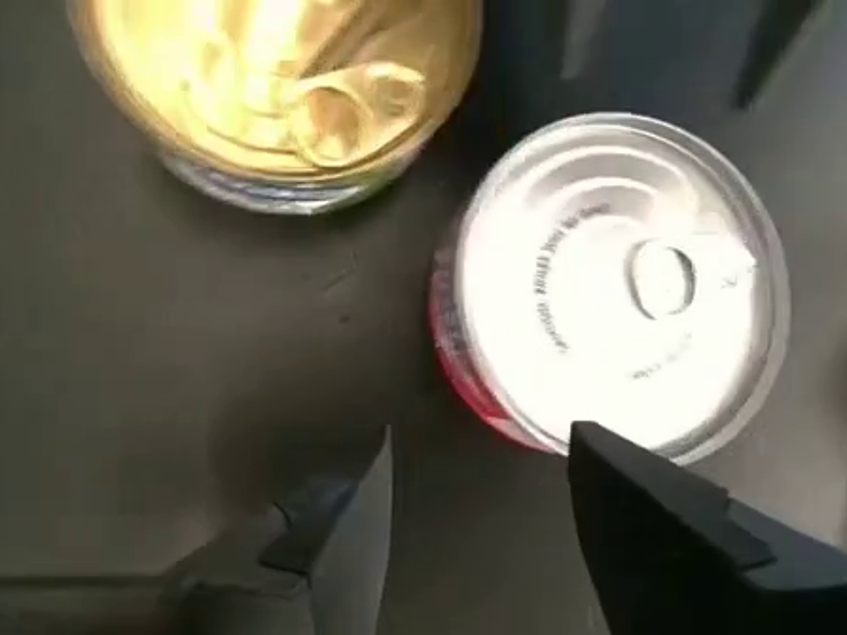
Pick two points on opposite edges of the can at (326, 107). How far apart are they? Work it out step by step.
Physical span ≈ 7.0 cm
Opposite edges: (122, 107), (453, 107)
Span in pixels = 453 - 122 = 331 px
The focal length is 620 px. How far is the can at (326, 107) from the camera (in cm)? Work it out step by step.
Depth = focal length * physical span / span in pixels = 620 * 7.0 / 331 = 13.1 cm
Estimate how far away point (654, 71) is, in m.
0.190
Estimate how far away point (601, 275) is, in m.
0.148
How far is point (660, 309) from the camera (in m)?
0.149
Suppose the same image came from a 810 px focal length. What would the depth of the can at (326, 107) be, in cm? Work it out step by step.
Depth = focal length * physical span / span in pixels = 810 * 7.0 / 331 = 17.1 cm
